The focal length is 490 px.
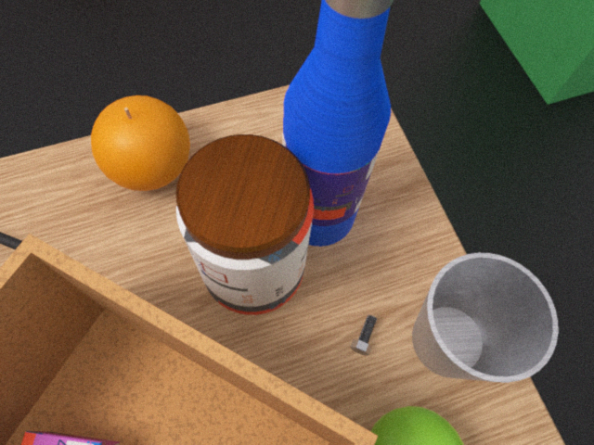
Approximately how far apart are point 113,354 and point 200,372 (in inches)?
2.45

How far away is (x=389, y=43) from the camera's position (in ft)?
5.13

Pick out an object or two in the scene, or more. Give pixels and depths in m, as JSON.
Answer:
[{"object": "bolt", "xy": [364, 336], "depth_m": 0.349}]

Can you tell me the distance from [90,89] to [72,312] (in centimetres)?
130.1

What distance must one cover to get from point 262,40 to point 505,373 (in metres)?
1.44

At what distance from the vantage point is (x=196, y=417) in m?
0.33

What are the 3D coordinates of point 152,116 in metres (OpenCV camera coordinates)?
(-0.104, -0.076, 0.352)

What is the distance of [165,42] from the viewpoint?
153.0 cm

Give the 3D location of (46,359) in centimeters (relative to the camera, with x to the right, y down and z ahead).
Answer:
(-16.1, 8.8, 31.5)

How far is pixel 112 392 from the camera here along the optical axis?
333mm

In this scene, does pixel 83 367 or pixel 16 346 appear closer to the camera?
pixel 16 346

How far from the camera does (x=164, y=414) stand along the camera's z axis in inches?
12.94

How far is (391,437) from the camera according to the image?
0.29 meters

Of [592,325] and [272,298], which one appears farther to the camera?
[592,325]

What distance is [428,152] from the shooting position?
1.40m

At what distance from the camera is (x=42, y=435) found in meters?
0.29

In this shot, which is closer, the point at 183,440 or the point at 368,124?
the point at 368,124

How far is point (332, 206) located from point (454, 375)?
13.4 centimetres
